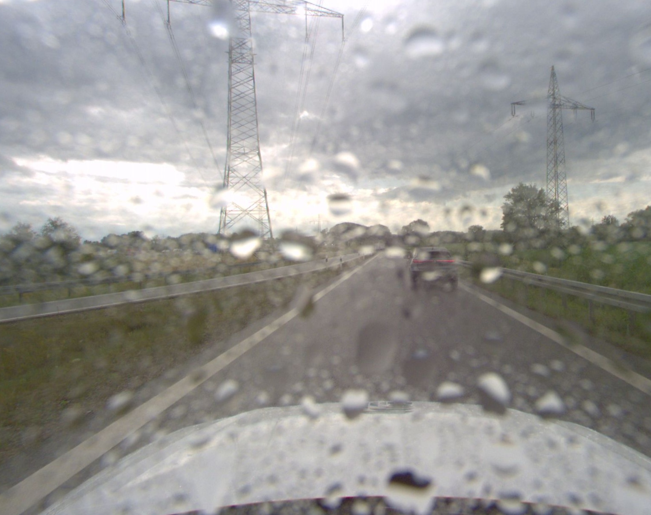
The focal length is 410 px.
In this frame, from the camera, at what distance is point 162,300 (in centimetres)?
1378

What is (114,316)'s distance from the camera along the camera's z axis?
10.7 m

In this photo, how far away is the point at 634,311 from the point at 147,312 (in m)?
10.8

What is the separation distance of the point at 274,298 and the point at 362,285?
15.3 feet

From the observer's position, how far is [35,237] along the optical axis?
68082 mm

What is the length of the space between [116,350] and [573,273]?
12.8 meters

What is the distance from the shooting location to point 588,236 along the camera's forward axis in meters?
12.6

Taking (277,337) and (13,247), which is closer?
(277,337)

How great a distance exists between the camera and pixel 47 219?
7011cm

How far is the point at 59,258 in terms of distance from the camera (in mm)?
68316

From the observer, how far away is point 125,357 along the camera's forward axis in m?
6.69

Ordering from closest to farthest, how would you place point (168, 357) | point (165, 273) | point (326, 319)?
point (168, 357), point (326, 319), point (165, 273)

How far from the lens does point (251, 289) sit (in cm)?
1678

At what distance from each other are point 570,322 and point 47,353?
9599 millimetres

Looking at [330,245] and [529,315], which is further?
[330,245]

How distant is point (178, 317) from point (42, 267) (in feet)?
199

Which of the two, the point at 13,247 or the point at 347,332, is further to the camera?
the point at 13,247

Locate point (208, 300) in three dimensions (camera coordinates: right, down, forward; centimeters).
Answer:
(-349, 130, 1332)

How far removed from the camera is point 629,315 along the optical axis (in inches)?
252

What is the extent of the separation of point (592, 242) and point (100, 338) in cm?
1382

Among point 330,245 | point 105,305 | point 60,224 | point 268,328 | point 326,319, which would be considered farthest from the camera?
point 60,224

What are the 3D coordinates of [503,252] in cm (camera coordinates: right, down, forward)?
(1342, -35, 2955)

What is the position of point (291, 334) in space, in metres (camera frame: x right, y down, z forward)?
(-0.54, 1.32, 7.47)
